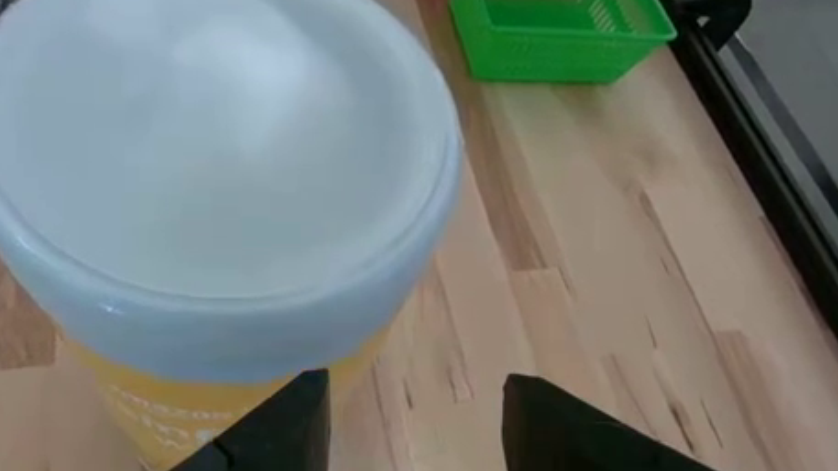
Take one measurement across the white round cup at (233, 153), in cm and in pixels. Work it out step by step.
Physical size ≈ 10.5 cm
Endpoints: (32, 296), (408, 30)
Apparent size = √((408 − 32)² + (296 − 30)²) = 461 px
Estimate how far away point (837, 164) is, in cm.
188.6
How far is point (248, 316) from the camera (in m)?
0.11
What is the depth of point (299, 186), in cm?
12.2
